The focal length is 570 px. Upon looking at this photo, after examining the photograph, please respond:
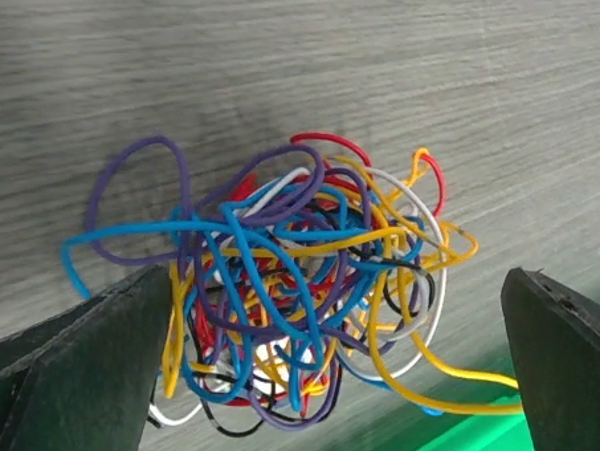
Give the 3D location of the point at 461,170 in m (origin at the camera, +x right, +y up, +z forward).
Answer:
(0.070, 0.024, 0.243)

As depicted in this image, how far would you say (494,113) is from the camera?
24.4 cm

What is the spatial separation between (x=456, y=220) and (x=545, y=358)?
140 millimetres

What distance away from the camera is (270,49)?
17.6 centimetres

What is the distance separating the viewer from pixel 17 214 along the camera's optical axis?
0.15 m

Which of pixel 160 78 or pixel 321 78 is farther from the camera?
pixel 321 78

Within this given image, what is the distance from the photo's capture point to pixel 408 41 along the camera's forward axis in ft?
0.67

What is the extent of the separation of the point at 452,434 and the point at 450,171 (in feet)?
0.40

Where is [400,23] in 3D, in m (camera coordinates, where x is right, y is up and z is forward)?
(0.036, 0.073, 0.201)

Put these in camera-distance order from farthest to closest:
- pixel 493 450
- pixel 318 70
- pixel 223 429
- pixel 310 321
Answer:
pixel 493 450, pixel 223 429, pixel 318 70, pixel 310 321

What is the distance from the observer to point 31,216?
0.15 meters

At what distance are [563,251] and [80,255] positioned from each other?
0.841 ft

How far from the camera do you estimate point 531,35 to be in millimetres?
243

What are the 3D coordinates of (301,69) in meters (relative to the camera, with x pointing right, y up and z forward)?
(0.001, 0.050, 0.184)

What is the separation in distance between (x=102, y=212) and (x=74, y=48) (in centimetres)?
4.4

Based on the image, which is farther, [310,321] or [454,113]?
[454,113]

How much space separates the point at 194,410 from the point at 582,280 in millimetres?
249

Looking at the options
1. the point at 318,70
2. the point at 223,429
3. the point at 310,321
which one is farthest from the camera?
the point at 223,429

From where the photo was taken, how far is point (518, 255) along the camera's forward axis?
28.7cm

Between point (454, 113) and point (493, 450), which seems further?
point (493, 450)

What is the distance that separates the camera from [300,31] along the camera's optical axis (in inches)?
7.07

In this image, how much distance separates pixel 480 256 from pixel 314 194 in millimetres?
142

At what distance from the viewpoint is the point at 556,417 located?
0.11 metres
